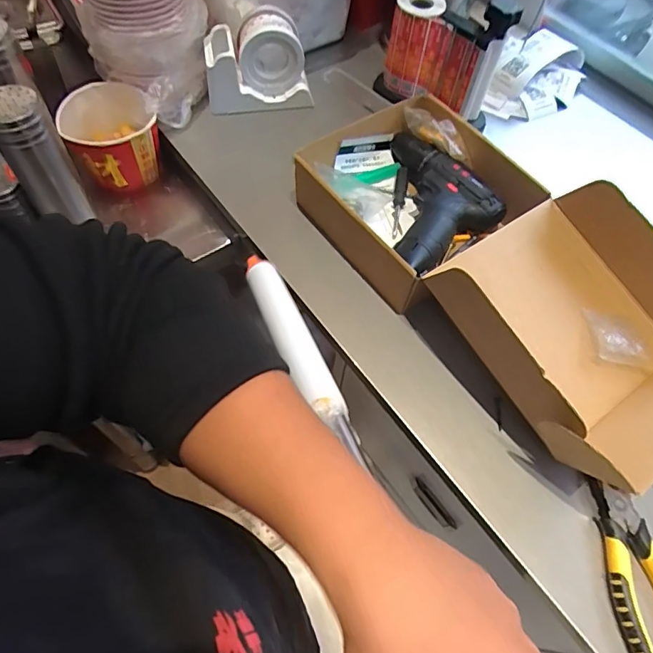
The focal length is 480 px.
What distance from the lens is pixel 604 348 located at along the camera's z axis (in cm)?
48.7

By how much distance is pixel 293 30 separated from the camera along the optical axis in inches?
25.82

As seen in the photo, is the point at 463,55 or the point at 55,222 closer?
the point at 55,222

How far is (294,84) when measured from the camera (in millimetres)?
687

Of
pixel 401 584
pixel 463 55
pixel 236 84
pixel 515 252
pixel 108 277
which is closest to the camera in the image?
pixel 401 584

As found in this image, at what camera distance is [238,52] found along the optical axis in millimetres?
671

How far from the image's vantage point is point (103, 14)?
2.064 ft

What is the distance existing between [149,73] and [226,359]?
0.603m

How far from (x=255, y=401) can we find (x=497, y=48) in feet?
1.917

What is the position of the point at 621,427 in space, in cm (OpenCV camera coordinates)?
(27.3, 9.4, 44.9)

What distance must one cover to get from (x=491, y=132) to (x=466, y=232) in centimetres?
25.6

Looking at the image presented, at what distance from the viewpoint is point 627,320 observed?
502 millimetres

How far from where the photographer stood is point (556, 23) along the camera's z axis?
79.5 centimetres

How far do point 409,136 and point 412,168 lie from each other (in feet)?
0.192

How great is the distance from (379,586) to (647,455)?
34.1 centimetres

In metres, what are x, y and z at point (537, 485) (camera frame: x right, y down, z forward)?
(0.204, 0.154, 0.468)

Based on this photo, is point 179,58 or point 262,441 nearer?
point 262,441

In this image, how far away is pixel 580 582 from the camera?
432 mm

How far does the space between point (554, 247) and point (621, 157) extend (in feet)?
1.314

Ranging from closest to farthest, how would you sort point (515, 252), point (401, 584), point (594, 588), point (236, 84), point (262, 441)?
point (401, 584)
point (262, 441)
point (594, 588)
point (515, 252)
point (236, 84)

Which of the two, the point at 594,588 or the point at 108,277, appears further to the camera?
the point at 594,588

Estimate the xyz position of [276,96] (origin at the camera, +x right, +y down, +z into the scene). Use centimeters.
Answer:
(-7.3, -33.7, 69.7)

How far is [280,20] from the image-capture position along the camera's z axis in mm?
638
